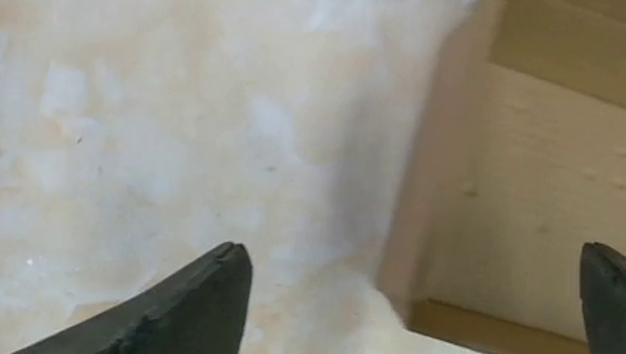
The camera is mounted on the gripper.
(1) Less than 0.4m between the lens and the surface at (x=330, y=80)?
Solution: Yes
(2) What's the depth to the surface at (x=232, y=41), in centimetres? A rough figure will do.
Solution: 23cm
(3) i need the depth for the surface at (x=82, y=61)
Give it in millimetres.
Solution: 223mm
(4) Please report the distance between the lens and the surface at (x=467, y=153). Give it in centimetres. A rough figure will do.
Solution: 23cm
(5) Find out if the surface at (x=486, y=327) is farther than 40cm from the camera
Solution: No
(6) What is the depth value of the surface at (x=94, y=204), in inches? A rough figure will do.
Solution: 9in
